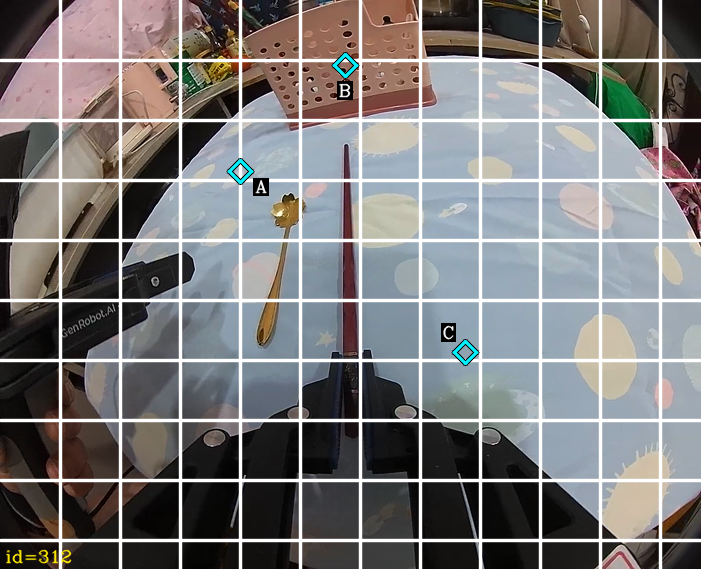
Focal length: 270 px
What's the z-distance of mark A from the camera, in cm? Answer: 27.2 cm.
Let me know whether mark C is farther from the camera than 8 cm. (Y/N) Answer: Y.
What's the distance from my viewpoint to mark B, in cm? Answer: 21.0 cm.
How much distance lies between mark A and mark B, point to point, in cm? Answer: 16.8 cm.
